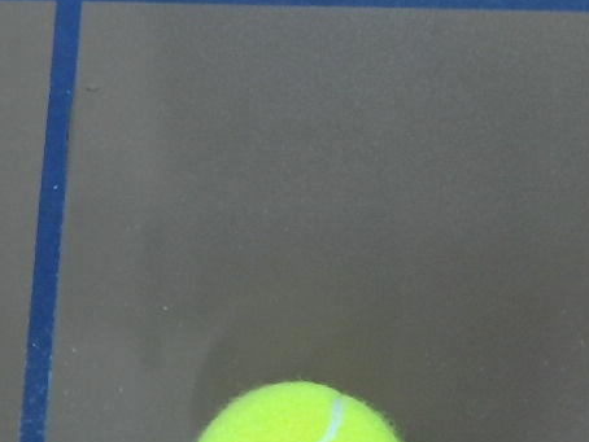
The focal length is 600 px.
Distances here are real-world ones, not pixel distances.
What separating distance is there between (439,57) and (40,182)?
0.500 feet

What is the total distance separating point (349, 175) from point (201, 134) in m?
0.056

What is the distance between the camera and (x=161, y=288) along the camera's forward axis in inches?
8.58

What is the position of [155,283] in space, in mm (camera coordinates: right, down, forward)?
(-51, 23, 218)

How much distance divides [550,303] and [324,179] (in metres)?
0.087

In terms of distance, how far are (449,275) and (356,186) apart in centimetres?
4.4

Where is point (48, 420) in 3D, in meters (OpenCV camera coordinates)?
(-0.092, 0.075, 0.222)

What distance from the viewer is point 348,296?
0.705 feet

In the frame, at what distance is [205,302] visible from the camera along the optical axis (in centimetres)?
21.7

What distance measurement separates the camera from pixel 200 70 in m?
0.215

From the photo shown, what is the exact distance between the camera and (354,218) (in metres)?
0.214

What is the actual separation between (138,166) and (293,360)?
90 mm

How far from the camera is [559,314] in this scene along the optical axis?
212mm

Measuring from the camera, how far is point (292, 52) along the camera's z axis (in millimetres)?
213

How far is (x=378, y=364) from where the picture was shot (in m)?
0.215

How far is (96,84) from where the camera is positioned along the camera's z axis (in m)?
0.217

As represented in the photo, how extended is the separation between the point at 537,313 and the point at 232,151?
119mm

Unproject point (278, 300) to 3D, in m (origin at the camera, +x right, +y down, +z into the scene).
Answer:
(-0.006, 0.028, 0.216)
